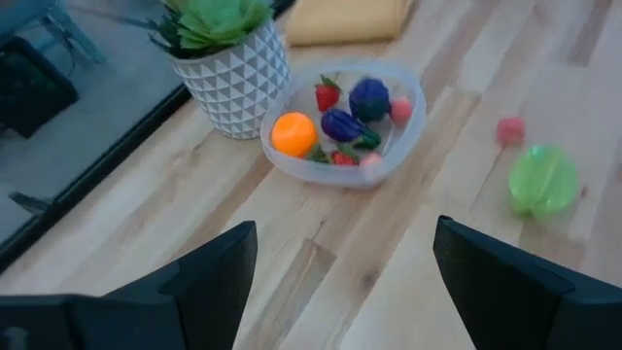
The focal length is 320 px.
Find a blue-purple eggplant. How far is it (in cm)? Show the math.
Position in the image: (344, 129)
Edge pixels: (324, 115), (373, 149)
Span in pixels = √((373 - 324)² + (149 - 115)²) = 60 px
Physical span ≈ 6.9 cm
Depth = focal length × physical span / span in pixels = 320 × 6.9 / 60 = 36.8 cm
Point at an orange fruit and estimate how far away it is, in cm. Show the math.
Position in the image: (294, 132)
Edge pixels: (275, 124), (314, 144)
Span in pixels = √((314 - 275)² + (144 - 124)²) = 44 px
Physical span ≈ 4.9 cm
Depth = focal length × physical span / span in pixels = 320 × 4.9 / 44 = 35.6 cm
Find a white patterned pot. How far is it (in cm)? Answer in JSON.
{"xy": [236, 79], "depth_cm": 35.1}
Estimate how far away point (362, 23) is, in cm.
47.9
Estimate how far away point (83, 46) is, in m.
2.595
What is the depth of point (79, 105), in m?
2.334
